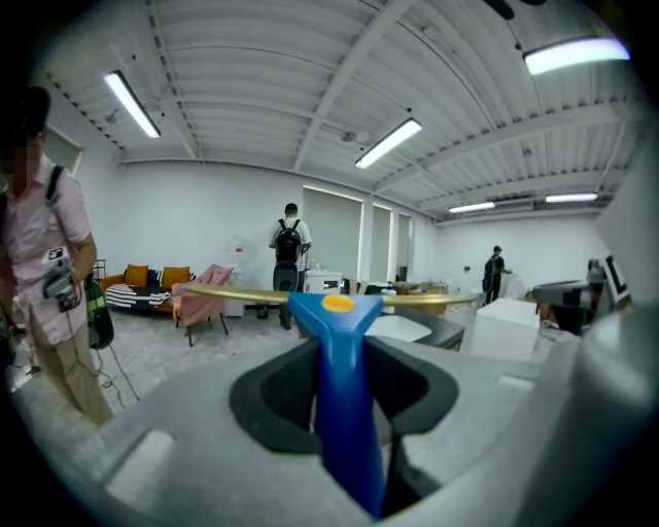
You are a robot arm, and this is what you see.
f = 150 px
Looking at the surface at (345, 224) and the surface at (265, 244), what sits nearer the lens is the surface at (265, 244).
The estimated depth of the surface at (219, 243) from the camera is 2.3 metres.
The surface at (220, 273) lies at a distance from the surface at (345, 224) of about 2.6 metres.
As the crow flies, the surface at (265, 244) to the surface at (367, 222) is 2.3 metres.
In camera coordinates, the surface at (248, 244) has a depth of 2.5 metres.
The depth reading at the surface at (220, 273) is 1.8 metres.
